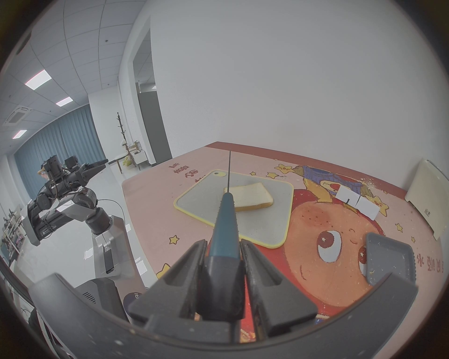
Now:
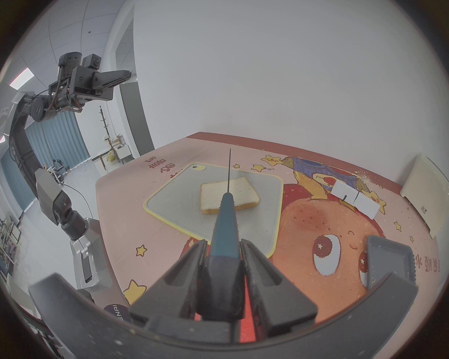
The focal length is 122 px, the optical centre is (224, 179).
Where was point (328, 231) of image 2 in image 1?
[331, 227]
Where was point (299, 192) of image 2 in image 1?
[307, 195]
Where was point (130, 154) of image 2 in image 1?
[147, 160]
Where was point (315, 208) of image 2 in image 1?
[321, 209]
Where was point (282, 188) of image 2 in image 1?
[293, 192]
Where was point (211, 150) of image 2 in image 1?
[229, 159]
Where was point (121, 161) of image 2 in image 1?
[137, 166]
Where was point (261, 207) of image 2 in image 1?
[274, 207]
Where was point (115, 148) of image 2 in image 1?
[132, 153]
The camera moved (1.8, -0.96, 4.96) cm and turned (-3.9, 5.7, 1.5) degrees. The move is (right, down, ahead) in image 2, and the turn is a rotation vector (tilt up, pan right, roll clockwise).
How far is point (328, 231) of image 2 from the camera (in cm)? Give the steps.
Same point in image 1: (331, 227)
Lens distortion: too large to triangulate
Depth ≈ 15.1 cm
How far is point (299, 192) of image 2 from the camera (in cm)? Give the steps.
Same point in image 1: (307, 195)
Lens distortion: too large to triangulate
Depth ≈ 23.2 cm
